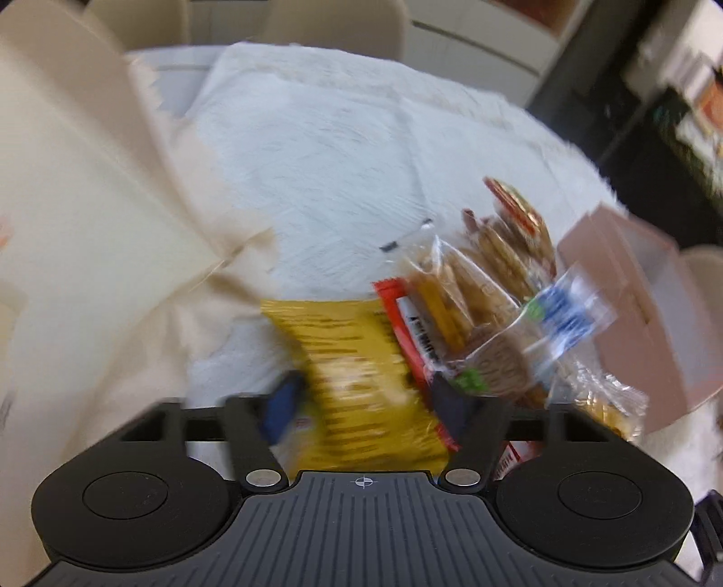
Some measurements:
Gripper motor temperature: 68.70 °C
When you look at this picture and think about how far things are from the camera, which would you say is nearer, the yellow packet seen at 362,384 or the red sachet seen at 407,325?
Answer:
The yellow packet.
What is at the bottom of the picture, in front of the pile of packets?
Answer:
It is the black gripper you are using, with round joints on both sides.
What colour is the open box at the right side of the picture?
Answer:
Pinkish brown
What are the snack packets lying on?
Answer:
A white, cloth-like covering
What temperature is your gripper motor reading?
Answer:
My gripper motor is reading 68.70 °C.
